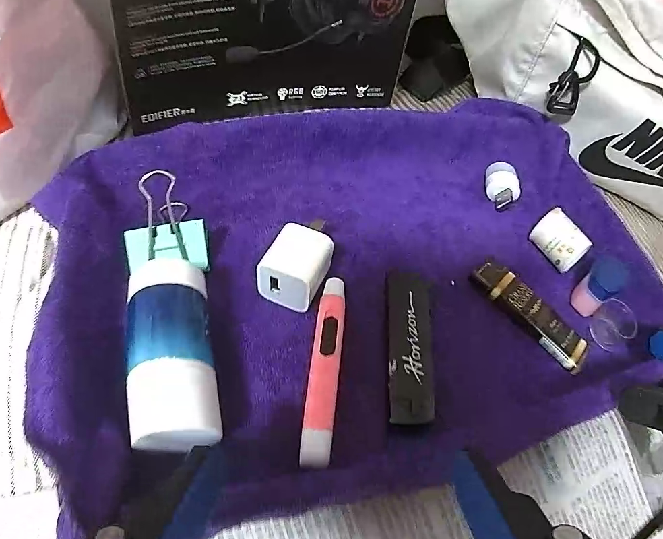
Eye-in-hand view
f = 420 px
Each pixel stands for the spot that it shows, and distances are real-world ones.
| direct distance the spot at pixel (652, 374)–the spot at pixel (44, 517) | 299 millimetres |
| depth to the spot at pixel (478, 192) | 269 millimetres |
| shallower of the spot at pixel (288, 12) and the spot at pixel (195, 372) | The spot at pixel (195, 372) |
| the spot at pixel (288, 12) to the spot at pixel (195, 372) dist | 239 millimetres |
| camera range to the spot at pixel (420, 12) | 359 millimetres |
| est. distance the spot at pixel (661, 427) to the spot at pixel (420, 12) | 407 millimetres |
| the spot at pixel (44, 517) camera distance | 123 millimetres |
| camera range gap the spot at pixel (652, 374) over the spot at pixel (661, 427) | 37 millimetres |
